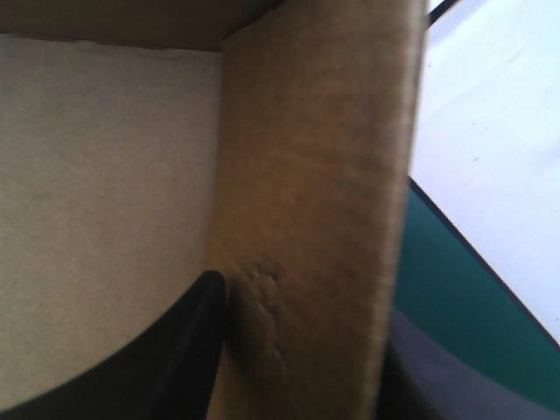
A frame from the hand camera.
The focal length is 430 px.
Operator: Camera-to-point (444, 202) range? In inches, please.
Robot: 7.4 in
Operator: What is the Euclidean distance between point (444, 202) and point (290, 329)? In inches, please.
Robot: 4.6 in
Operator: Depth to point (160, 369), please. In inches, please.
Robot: 2.8 in
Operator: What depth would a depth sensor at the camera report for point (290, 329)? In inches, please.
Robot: 3.8 in
